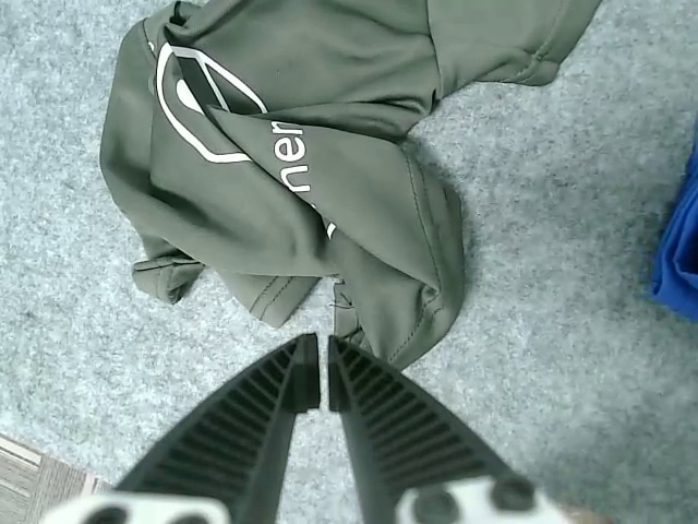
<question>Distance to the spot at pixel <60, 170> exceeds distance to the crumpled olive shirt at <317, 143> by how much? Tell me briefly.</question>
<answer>Around 4.0 centimeters deeper.</answer>
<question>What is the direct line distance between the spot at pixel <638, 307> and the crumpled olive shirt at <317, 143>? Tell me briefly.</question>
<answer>approx 15.3 centimeters</answer>
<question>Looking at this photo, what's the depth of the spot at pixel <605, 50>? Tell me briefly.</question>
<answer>Its depth is about 20.1 centimeters.</answer>
